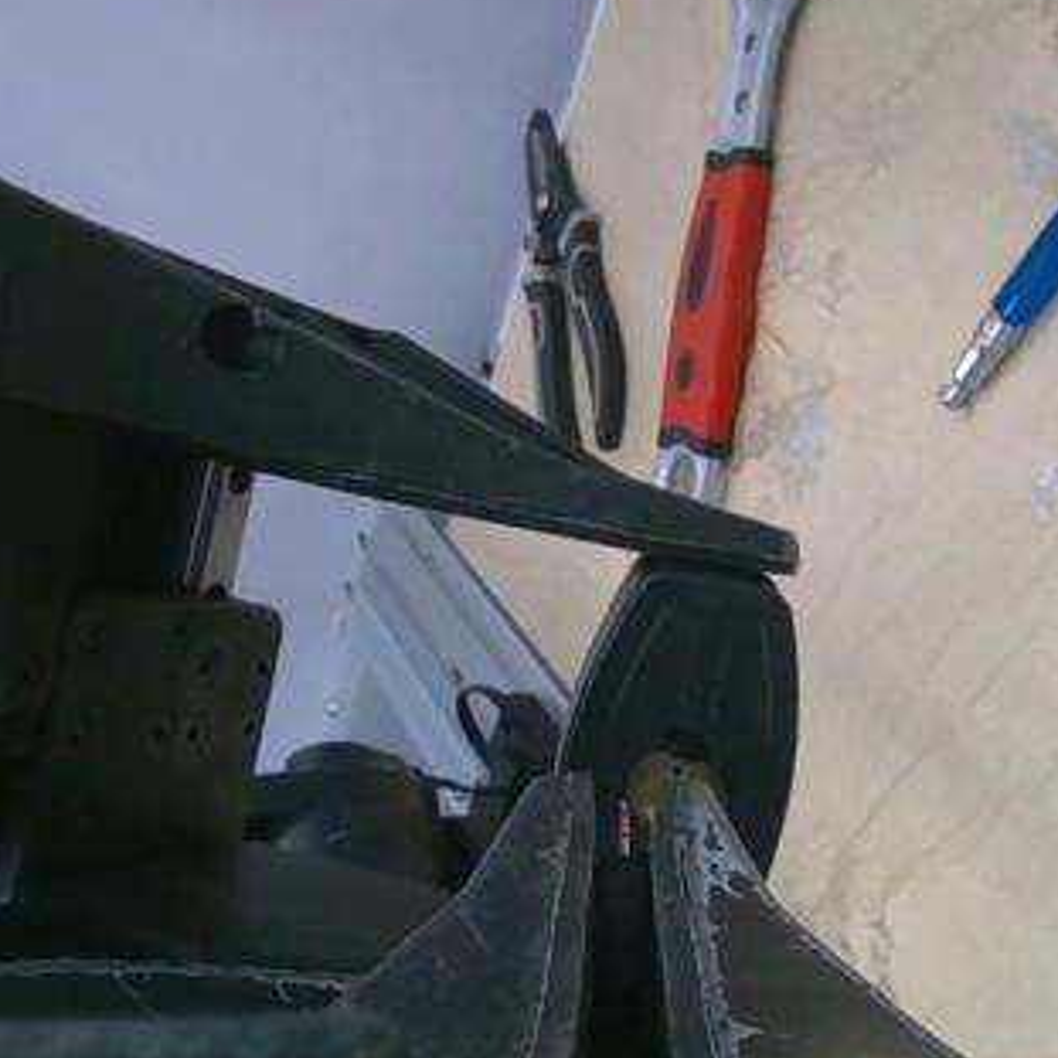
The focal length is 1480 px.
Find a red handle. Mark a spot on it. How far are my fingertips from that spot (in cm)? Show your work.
Where the fingertips would meet: at (630, 826), depth ≈ 14.8 cm
Red handle: at (716, 290), depth ≈ 51.7 cm
Forward = object depth − fingertip depth = 51.7 − 14.8 = 36.9 cm
Right of the fingertips ≈ 2.5 cm
Down from the fingertips ≈ -12.2 cm
Straight-line distance = √(forward² + right² + down²) = √(36.9² + 2.5² + (-12.2)²) = 38.9 cm
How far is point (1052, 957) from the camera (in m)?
0.39
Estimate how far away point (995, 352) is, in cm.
41.4
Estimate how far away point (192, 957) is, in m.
0.17
